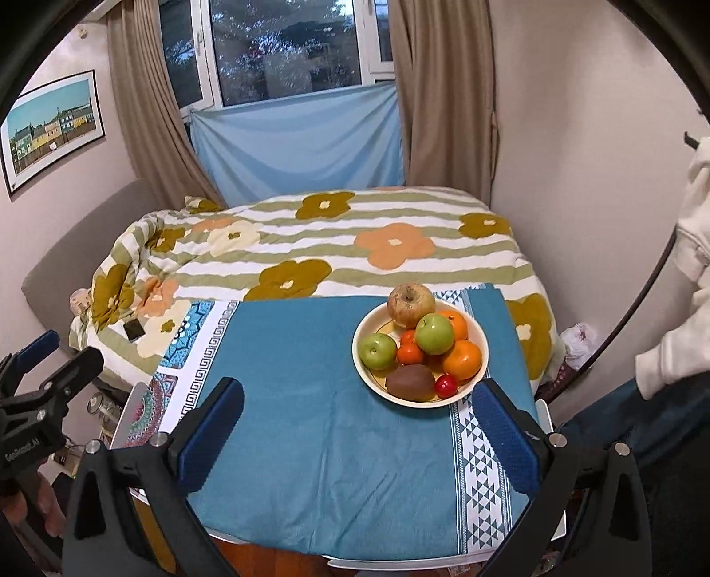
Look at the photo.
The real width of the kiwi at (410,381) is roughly 2.5 inches.
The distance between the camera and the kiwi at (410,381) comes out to 13.0 inches.
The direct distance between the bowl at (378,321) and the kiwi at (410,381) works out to 5.2 inches.
